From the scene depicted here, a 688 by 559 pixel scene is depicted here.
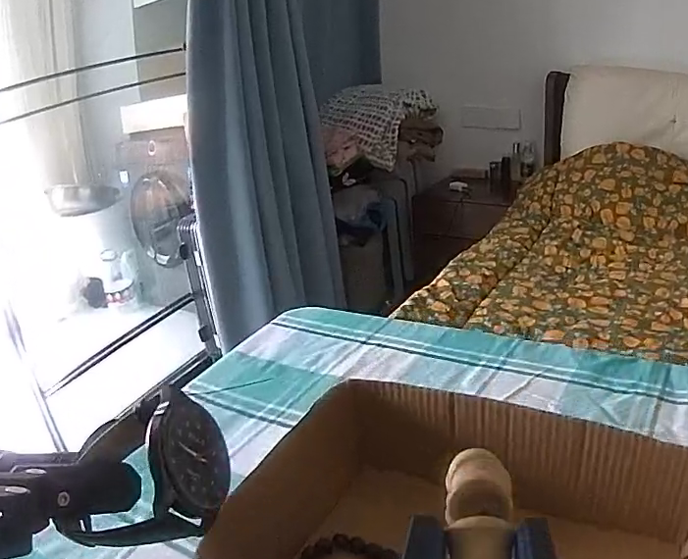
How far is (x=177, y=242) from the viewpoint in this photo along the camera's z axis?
242.8 centimetres

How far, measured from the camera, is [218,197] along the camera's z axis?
1832 millimetres

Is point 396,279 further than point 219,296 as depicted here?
Yes

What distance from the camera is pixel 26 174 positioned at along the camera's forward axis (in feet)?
8.93

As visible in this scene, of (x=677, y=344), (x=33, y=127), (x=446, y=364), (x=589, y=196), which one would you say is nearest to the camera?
(x=446, y=364)

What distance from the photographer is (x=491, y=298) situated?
1425mm

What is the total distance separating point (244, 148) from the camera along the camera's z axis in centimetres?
178.2

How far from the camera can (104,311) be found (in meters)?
2.95

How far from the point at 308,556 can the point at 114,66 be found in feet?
9.62

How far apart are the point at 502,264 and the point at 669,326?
0.52 meters

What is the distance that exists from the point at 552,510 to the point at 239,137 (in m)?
1.56

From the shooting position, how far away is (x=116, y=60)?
2.70 metres

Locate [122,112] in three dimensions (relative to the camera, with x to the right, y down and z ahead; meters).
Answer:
(-1.106, -0.832, 2.753)

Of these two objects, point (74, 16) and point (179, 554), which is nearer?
point (179, 554)

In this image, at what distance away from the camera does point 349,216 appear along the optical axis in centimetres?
222.5

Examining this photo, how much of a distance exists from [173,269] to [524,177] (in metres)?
1.55

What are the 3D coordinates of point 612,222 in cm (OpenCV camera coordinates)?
(82.1, -19.7, 174.3)

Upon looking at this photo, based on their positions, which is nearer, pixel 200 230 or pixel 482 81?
pixel 200 230

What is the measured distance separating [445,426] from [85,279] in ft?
9.77

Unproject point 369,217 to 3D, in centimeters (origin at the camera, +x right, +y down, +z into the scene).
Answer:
(9.3, -23.7, 230.1)

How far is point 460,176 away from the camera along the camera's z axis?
2.54 metres

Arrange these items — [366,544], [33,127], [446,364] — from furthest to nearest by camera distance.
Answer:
[33,127] → [446,364] → [366,544]

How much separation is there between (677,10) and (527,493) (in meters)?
2.12
